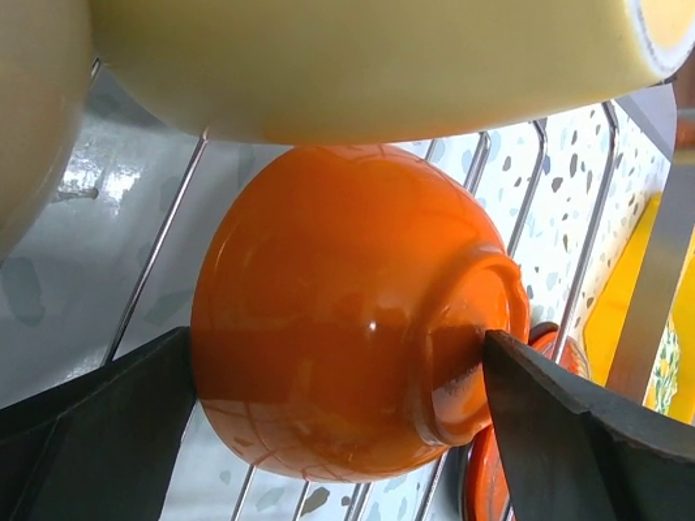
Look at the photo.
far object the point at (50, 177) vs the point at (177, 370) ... The point at (177, 370)
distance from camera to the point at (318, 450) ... 0.122 m
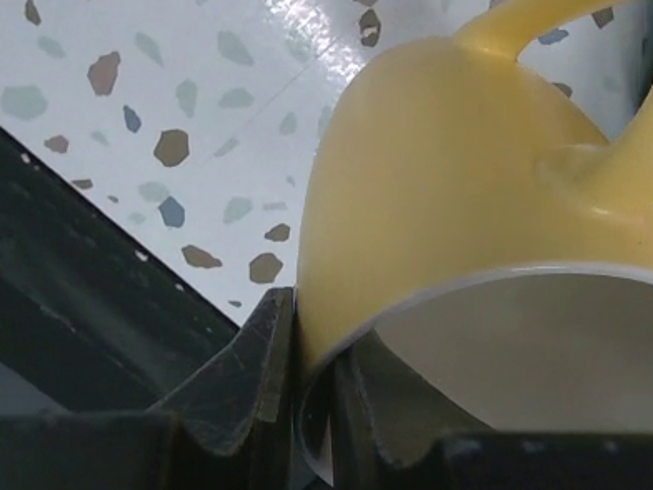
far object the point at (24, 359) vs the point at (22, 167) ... The point at (24, 359)
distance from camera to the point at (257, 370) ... 0.092 m
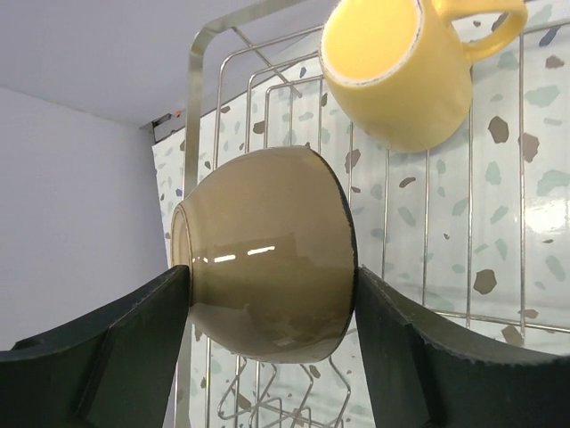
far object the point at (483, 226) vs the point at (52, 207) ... The point at (52, 207)
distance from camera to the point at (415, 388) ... 0.078 m
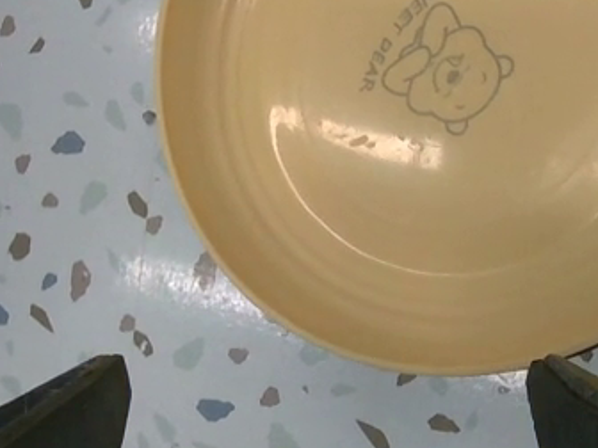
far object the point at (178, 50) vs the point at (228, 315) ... The point at (228, 315)
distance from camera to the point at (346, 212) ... 0.247 m
